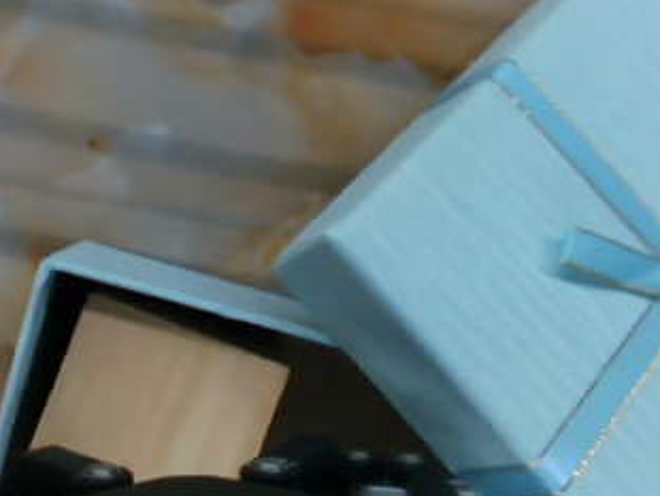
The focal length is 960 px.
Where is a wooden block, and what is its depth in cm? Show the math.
Pixel: (165, 399)
Edge pixels: (62, 368), (261, 444)
Span in pixels = √((261 - 62)² + (444 - 368)²) = 213 px
Physical span ≈ 5.7 cm
Depth = focal length · physical span / span in pixels = 960 · 5.7 / 213 = 25.7 cm
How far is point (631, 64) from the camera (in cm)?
26.4
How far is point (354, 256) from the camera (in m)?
0.221
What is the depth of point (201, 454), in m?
0.256
